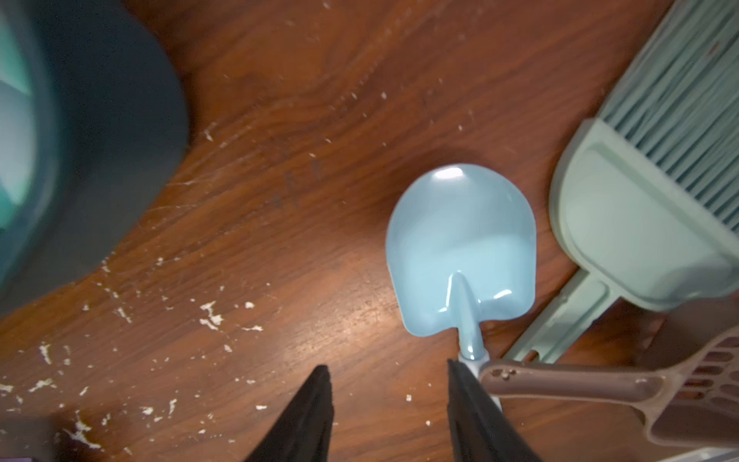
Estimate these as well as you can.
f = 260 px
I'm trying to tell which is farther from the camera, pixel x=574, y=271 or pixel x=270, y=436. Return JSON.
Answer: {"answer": "pixel x=574, y=271"}
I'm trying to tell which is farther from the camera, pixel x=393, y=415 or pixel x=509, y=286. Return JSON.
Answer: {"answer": "pixel x=393, y=415"}
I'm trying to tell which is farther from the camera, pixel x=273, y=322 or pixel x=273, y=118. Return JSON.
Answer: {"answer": "pixel x=273, y=322"}
